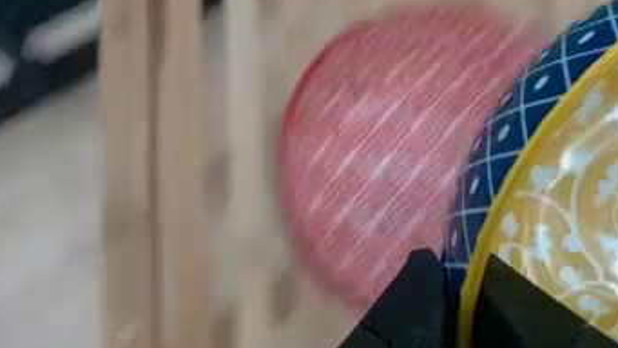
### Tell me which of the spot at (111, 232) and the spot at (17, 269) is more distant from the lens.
The spot at (17, 269) sits farther back.

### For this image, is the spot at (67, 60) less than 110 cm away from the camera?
yes

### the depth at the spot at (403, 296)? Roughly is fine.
Close to 8 cm.

